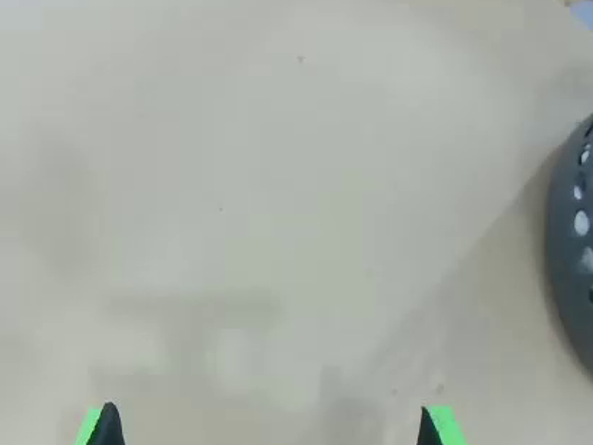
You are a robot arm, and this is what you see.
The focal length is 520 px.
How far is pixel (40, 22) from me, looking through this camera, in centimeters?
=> 25.4 centimetres
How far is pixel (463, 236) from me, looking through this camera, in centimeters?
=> 28.0 centimetres
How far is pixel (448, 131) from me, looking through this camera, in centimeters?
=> 29.2 centimetres
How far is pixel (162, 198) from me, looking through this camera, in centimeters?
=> 24.8 centimetres
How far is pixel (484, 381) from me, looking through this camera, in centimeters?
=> 26.5 centimetres
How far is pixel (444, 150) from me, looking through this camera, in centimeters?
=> 28.9 centimetres
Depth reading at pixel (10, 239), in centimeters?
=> 22.7 centimetres
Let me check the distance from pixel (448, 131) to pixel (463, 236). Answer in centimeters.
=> 6.2 centimetres
